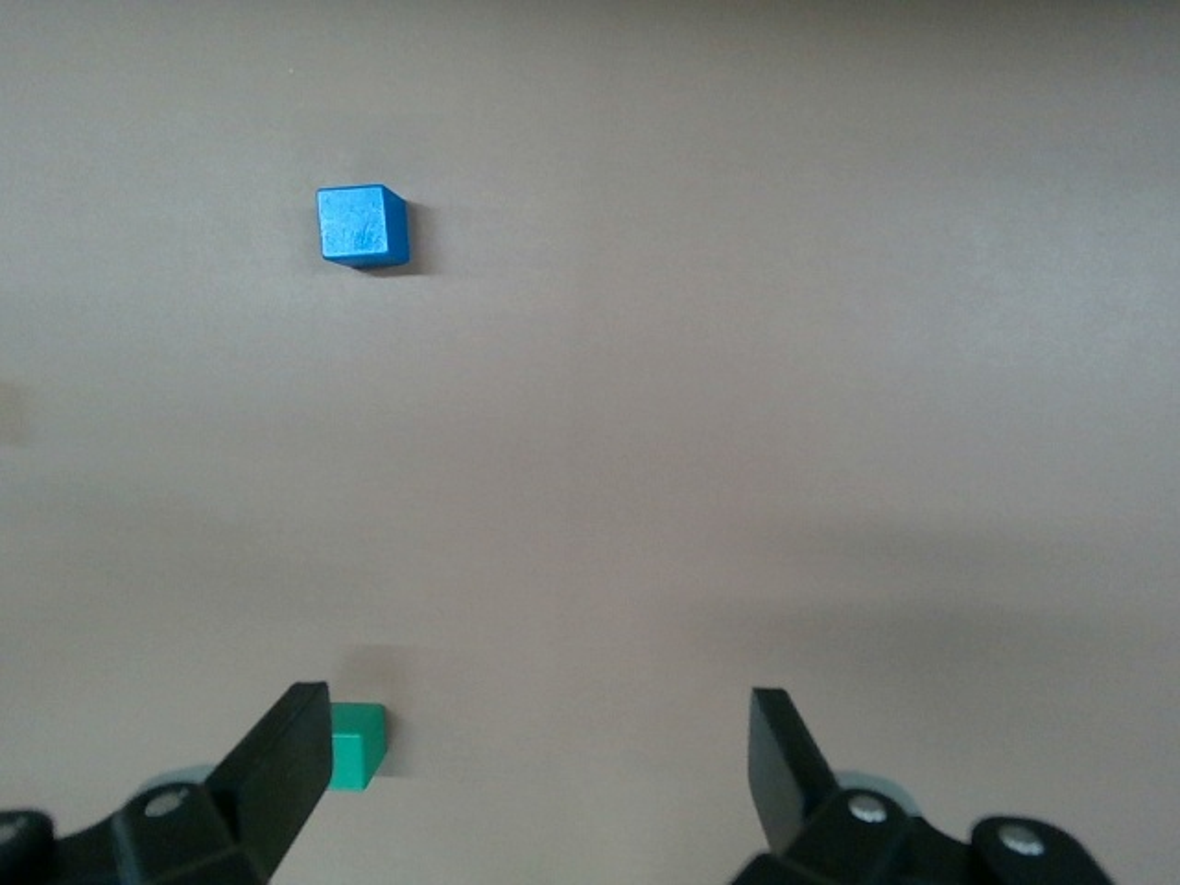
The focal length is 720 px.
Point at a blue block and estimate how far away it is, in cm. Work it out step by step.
Pixel: (362, 216)
Edge pixels: (322, 230), (406, 223)
Apparent span = √((406 − 322)² + (230 − 223)²) = 84 px
Real span ≈ 6.0 cm
Distance from the camera = focal length × real span / apparent span = 720 × 6.0 / 84 = 51.4 cm
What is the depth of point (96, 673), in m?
0.609
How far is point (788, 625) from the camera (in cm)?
57.7
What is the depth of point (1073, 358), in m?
0.539
